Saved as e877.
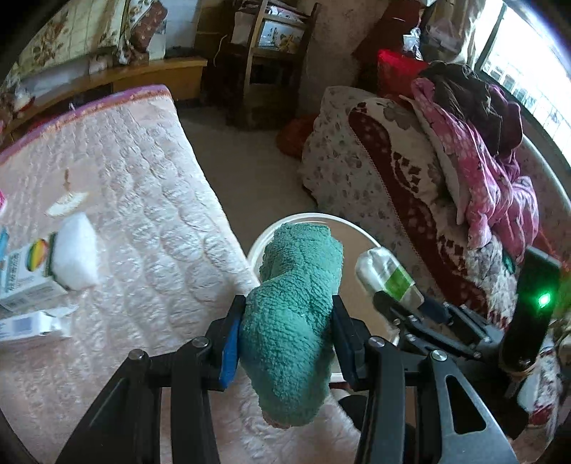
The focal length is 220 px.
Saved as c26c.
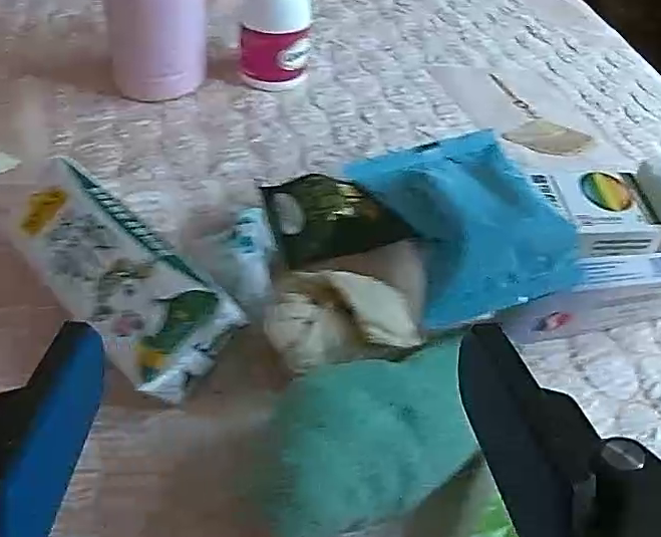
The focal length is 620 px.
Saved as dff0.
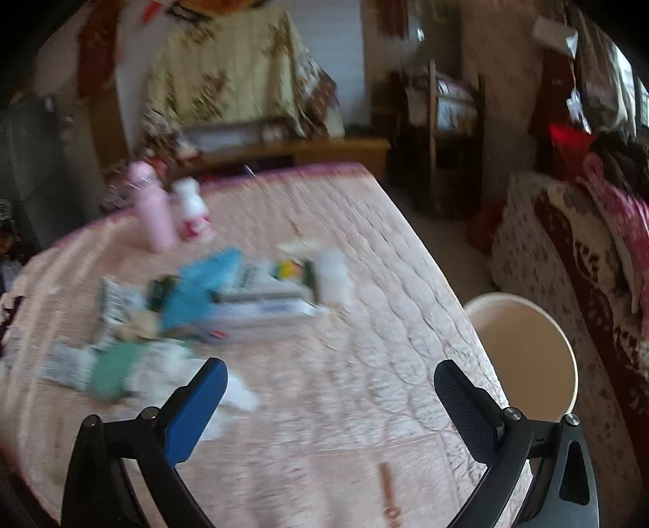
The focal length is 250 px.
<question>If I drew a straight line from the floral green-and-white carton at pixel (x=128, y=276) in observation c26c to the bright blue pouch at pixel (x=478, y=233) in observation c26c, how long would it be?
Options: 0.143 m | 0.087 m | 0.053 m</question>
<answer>0.143 m</answer>
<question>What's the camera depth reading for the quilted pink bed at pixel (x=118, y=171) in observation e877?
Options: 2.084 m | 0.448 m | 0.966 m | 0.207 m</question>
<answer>0.207 m</answer>
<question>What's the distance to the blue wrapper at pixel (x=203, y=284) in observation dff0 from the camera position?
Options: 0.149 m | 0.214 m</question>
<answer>0.214 m</answer>
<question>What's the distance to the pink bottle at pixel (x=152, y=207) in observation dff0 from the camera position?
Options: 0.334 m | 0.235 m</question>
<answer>0.334 m</answer>
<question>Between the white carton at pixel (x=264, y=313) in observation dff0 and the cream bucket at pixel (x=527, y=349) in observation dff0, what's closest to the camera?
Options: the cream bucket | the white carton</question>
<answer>the white carton</answer>
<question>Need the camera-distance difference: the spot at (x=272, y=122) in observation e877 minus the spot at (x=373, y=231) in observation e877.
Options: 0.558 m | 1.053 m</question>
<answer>0.558 m</answer>
